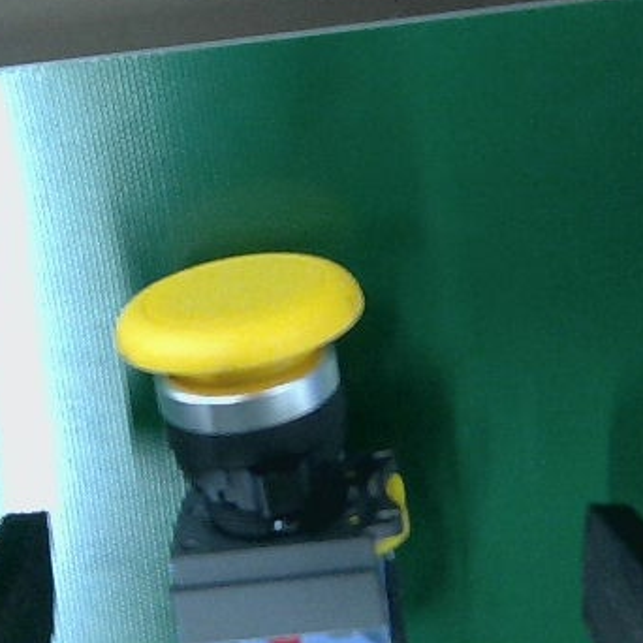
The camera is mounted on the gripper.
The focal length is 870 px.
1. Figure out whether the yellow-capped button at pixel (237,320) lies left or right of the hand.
left
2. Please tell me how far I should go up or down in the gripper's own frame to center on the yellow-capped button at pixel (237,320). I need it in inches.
up 1.7
